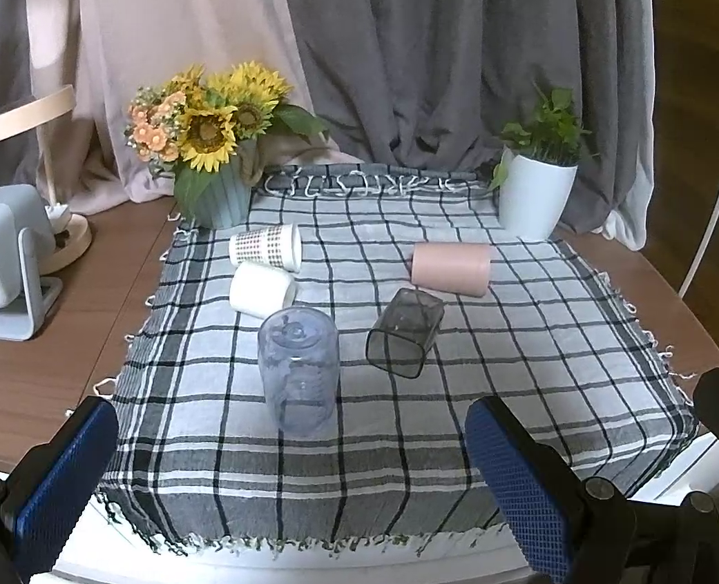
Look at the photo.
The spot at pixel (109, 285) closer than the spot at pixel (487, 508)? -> No
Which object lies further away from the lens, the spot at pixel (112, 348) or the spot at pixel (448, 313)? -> The spot at pixel (448, 313)
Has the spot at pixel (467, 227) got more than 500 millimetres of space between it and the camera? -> Yes
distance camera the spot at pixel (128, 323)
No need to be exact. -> 501 millimetres
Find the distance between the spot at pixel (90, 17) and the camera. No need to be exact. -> 510 millimetres
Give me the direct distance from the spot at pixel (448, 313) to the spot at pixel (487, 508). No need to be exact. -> 255 millimetres
